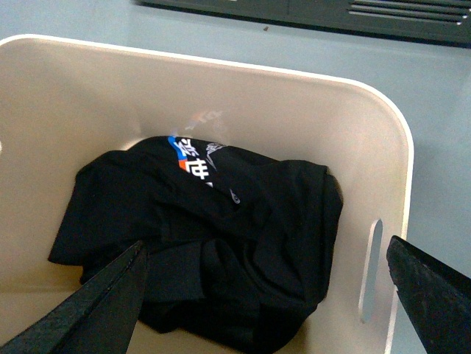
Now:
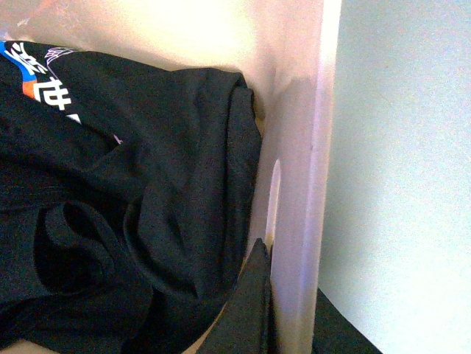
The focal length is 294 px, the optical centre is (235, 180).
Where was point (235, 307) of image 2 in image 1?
on the gripper
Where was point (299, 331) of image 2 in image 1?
on the gripper
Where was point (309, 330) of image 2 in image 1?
on the gripper
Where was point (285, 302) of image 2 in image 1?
on the gripper
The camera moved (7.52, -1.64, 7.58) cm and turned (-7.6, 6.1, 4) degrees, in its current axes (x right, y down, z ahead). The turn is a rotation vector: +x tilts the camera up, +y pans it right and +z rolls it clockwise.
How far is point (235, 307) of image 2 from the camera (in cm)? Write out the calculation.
In image 1: it moves with the camera, so can't triangulate
Estimated depth ~ 6.8 cm
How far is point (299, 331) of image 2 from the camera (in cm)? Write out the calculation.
In image 1: it moves with the camera, so can't triangulate
Estimated depth ~ 6.0 cm
